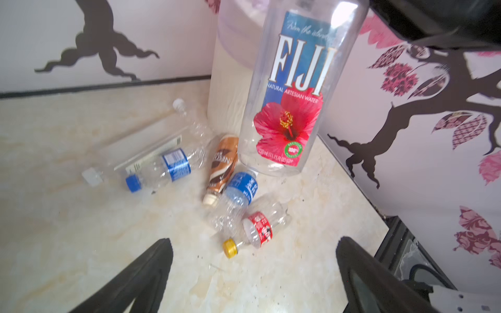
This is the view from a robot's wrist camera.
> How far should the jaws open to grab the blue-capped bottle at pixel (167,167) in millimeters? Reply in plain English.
Somewhere near 55 mm.
